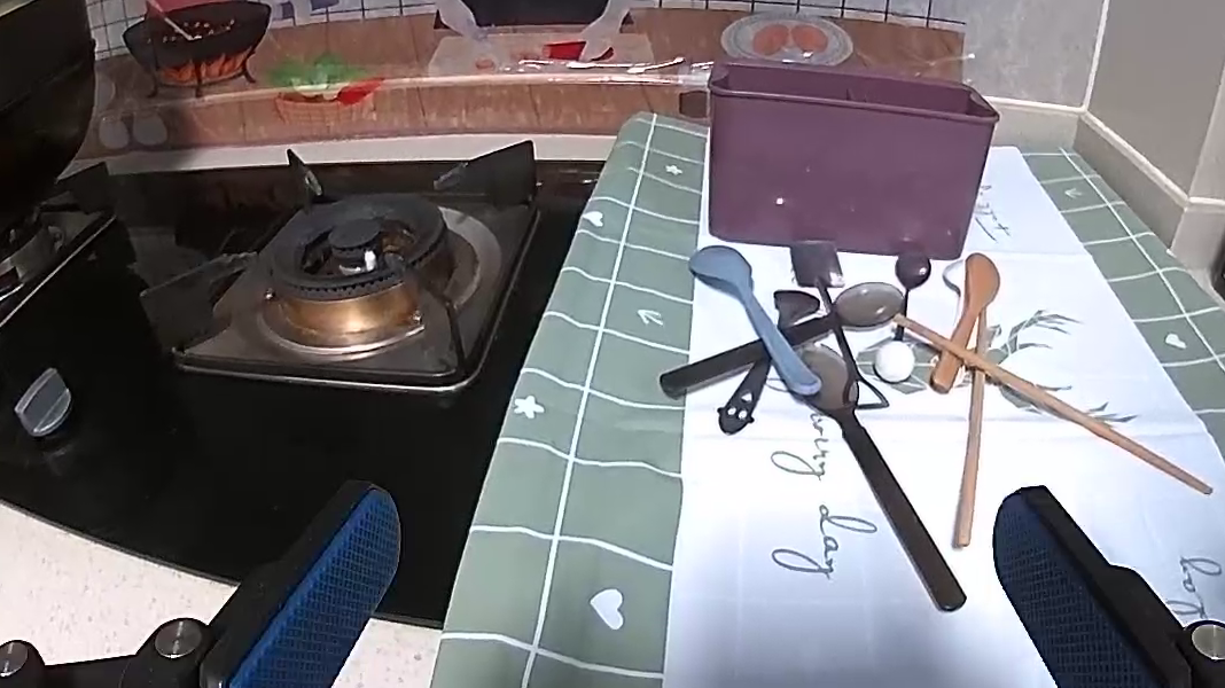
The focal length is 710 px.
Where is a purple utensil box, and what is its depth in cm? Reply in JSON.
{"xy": [849, 169], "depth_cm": 44.2}
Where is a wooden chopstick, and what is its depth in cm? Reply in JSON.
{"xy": [1093, 423], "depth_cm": 32.5}
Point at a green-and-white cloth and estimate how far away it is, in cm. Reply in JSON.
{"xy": [577, 536], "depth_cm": 25.8}
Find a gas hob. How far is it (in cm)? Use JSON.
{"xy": [348, 283], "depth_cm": 36.2}
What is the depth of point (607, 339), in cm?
37.2
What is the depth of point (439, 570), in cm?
25.1
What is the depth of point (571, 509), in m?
0.270
